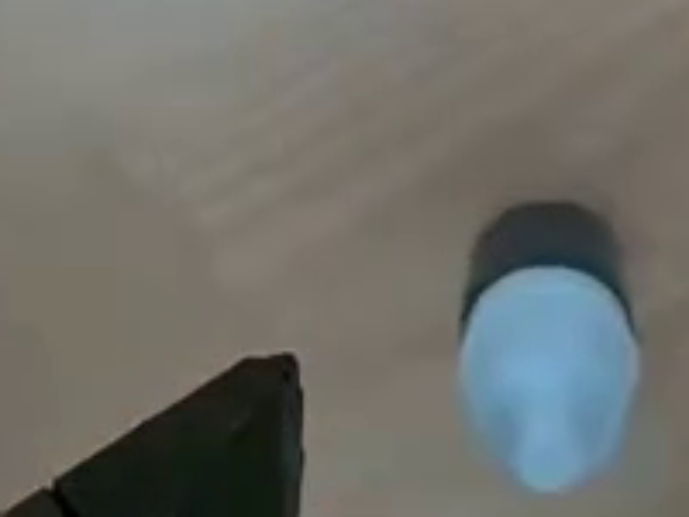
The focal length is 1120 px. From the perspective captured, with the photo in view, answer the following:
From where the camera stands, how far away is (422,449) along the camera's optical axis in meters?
0.15

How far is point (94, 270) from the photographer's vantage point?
0.490 feet

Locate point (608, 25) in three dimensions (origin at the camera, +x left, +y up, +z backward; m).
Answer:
(-0.031, 0.027, -0.127)

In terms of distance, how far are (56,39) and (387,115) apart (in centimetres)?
4.2

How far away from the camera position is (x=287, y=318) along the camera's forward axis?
0.15m

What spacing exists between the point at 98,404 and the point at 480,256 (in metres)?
0.06

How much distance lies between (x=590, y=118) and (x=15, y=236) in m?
0.08

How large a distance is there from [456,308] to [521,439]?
44mm

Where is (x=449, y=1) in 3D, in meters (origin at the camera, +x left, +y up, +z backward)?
(-0.013, 0.030, -0.129)

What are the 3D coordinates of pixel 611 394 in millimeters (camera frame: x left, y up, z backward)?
(-25, -12, -102)

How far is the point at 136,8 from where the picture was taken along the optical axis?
0.14 metres

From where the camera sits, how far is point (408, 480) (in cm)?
15.1

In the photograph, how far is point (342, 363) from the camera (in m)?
0.15

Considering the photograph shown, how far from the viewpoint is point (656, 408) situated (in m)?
0.14

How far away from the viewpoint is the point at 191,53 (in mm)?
137

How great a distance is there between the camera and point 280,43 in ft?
0.44

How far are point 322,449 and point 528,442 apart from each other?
0.06 metres

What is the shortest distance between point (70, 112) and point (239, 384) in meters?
0.06
